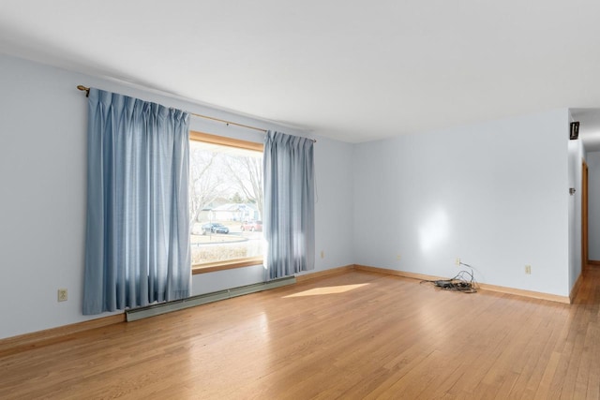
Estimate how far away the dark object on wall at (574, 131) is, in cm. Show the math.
Edge pixels: (574, 121), (574, 140)
True size ≈ 24.3 cm
Size in the image = 140 − 121 = 19 px
Focal length ≈ 330 px
Distance = focal length × true size ÷ size in the image = 330 × 24.3 ÷ 19 = 422.1 cm
